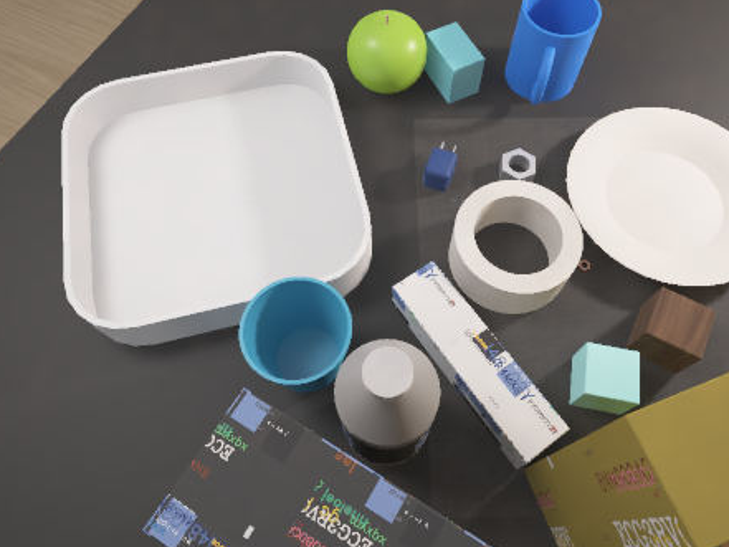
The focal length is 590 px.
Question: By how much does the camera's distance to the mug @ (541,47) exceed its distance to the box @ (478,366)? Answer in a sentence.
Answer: The extra depth of the mug @ (541,47) over the box @ (478,366) is 3.5 inches.

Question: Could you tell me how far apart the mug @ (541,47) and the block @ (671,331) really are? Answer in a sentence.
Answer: The vector from the mug @ (541,47) to the block @ (671,331) has a length of 11.3 inches.

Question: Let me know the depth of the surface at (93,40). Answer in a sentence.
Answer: From where the picture was taken, the surface at (93,40) is about 60.0 inches away.

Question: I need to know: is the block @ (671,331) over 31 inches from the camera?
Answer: Nope

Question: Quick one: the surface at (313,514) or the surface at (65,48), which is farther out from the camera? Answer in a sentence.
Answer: Between the surface at (65,48) and the surface at (313,514), the object deeper in the scene is the surface at (65,48).

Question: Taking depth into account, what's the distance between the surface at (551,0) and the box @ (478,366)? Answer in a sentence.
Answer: A string stretched from the surface at (551,0) to the box @ (478,366) would measure 15.1 inches.

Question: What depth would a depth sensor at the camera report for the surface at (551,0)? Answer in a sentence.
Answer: The surface at (551,0) lies at roughly 23.0 inches from the camera.

